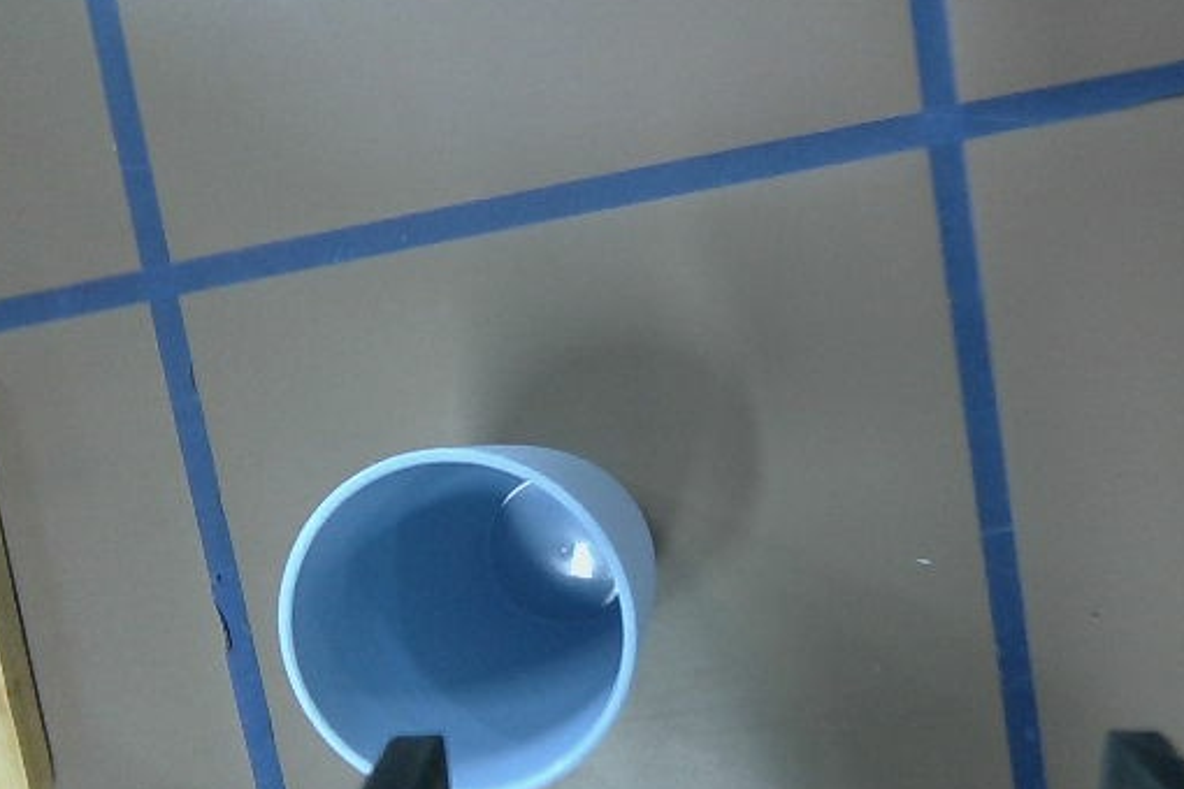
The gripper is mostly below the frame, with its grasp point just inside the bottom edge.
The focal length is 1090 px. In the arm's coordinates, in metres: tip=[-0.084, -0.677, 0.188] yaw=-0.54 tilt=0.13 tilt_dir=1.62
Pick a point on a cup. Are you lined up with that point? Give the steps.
Cup: pixel (467, 597)
Spot straight below the gripper: (788, 573)
Error right in the image ≈ -0.094 m
Error up in the image ≈ -0.005 m
Image right, in the arm's axes = (cos(yaw), sin(yaw)) = (cos(-0.54), sin(-0.54)) = (0.858, -0.514)
Image up, in the arm's axes = (-sin(yaw), cos(yaw)) = (0.514, 0.858)
Move = error right · image right + error up · image up = -0.094 · (0.858, -0.514) + (-0.005) · (0.514, 0.858) = (-0.083, 0.044) m
Goal = tip + move = (-0.084, -0.677) + (-0.083, 0.044) = (-0.167, -0.633) m
Distance to move = √((-0.083)² + 0.044²) = 0.094 m
Lined up (within 0.02 m)? 0.094 ≥ 0.02, so no
